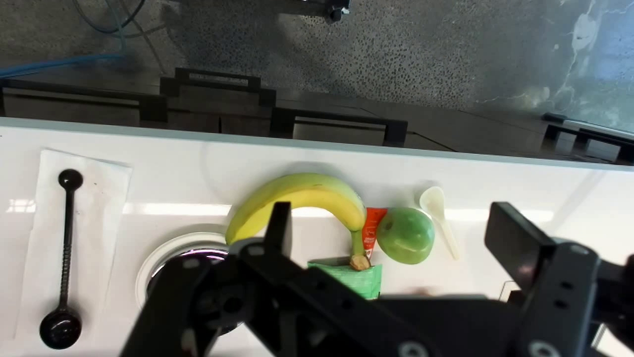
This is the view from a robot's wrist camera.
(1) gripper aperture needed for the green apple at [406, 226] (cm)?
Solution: 7.1 cm
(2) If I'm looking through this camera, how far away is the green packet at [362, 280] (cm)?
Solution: 48.6 cm
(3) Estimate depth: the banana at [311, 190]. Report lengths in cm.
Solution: 41.6 cm
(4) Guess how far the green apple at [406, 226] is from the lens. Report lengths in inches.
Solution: 18.0 in
